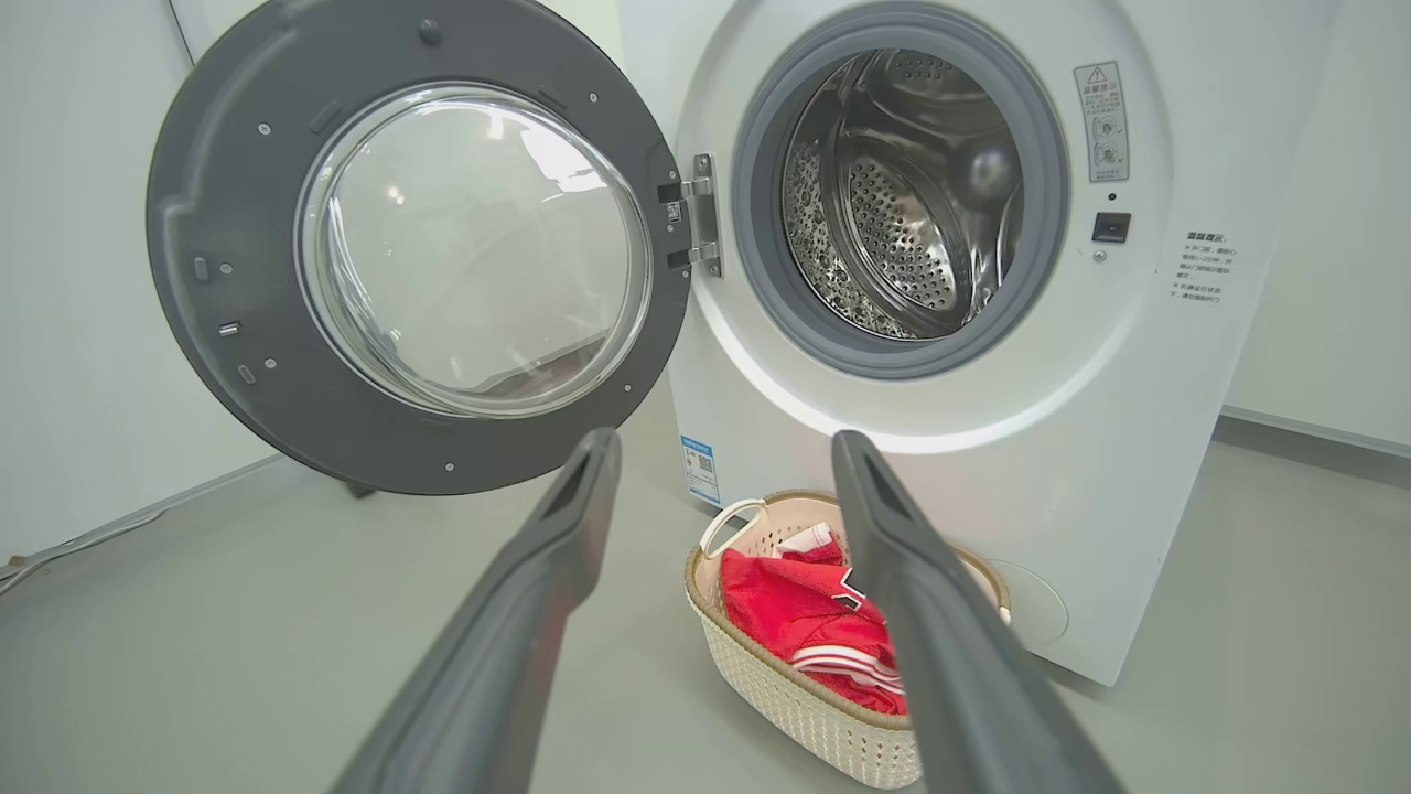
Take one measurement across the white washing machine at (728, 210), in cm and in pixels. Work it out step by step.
Actual span ~ 73.9 cm
Edges: (195, 69), (1239, 346)
Span in pixels = sqrt((1239 - 195)**2 + (346 - 69)**2) = 1080 px
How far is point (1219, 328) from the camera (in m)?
0.35
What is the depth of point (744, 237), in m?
0.61
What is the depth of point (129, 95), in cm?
81.9
